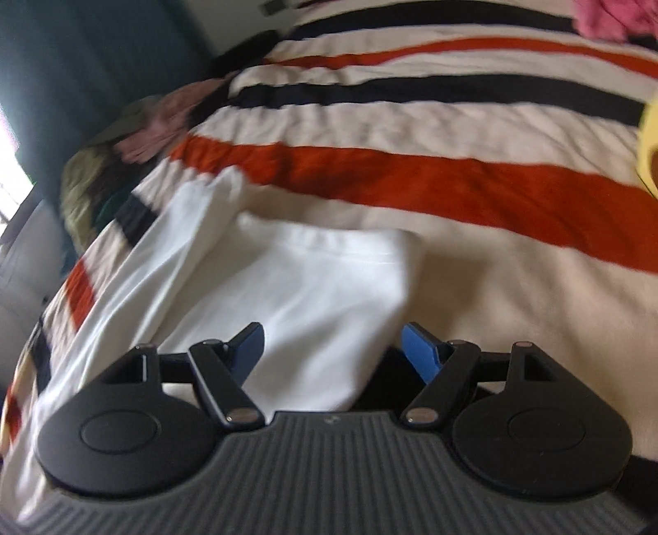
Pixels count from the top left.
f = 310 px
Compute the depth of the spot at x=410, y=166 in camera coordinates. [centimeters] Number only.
29.9
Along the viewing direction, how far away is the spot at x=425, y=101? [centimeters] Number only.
36.7
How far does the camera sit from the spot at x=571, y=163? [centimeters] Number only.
19.9
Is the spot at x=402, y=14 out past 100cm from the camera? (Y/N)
N.
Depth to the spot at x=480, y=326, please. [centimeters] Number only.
16.8
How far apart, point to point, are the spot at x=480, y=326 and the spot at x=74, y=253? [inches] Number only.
66.5
